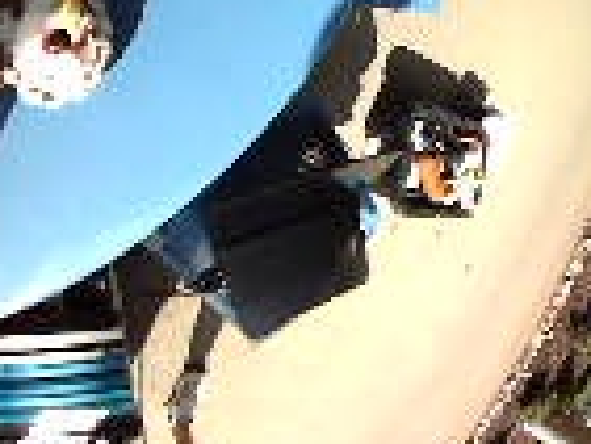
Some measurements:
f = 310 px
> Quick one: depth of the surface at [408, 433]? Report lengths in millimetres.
~2229 millimetres.
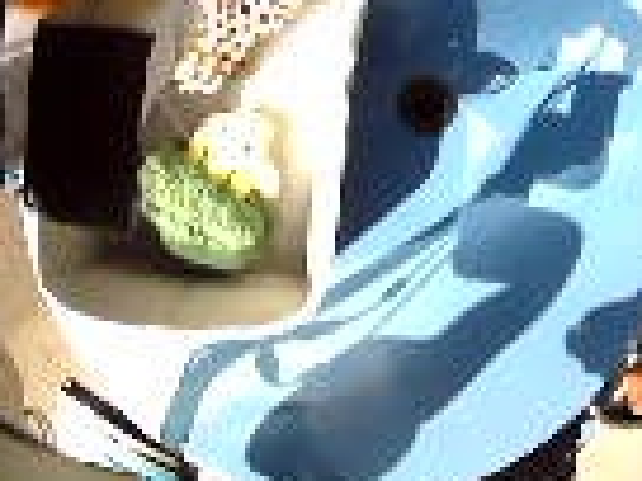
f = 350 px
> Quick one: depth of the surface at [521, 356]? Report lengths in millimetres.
~444 millimetres.
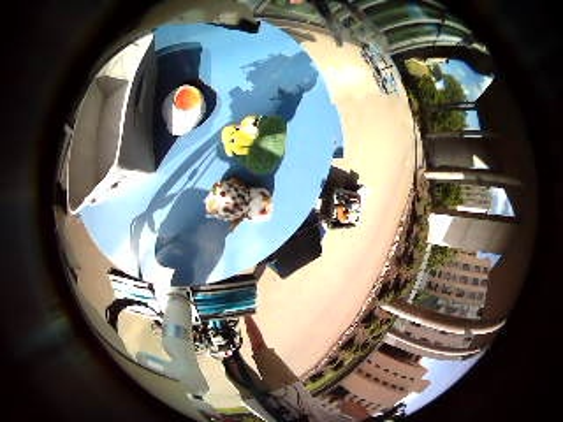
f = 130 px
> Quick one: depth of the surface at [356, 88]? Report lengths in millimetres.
~1989 millimetres.
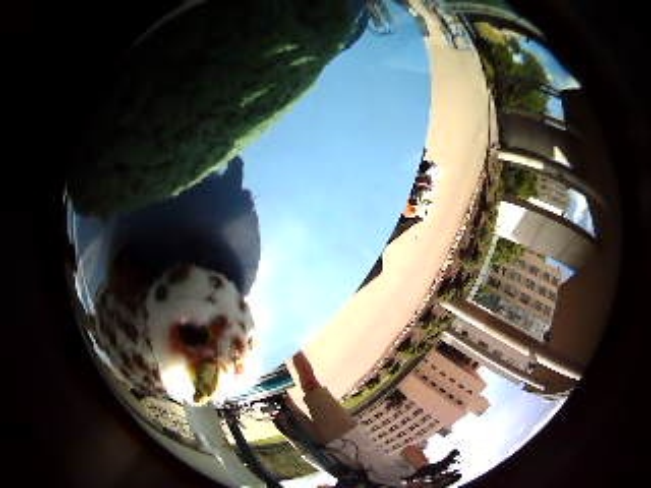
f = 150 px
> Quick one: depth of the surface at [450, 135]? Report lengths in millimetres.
~1833 millimetres.
